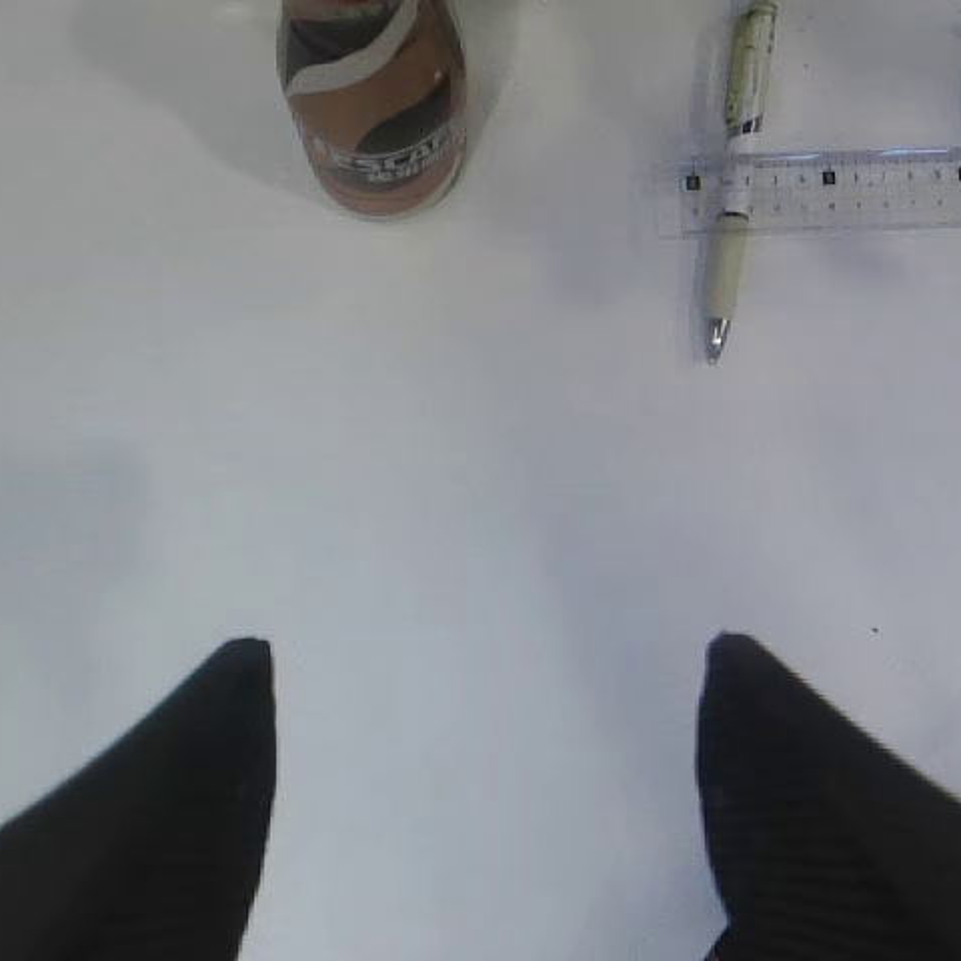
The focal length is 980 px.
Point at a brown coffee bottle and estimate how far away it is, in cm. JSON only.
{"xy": [371, 69], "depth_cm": 26.4}
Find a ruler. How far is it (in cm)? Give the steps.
Position in the image: (913, 189)
Edges: (880, 151), (883, 229)
Span in the image = √((883 - 880)² + (229 - 151)²) = 78 px
Physical span ≈ 3.0 cm
Depth = focal length × physical span / span in the image = 980 × 3.0 / 78 = 37.7 cm
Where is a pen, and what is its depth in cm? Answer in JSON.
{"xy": [753, 39], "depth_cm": 37.1}
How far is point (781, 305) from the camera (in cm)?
36.7
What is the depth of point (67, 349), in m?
0.362
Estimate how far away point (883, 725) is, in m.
0.351
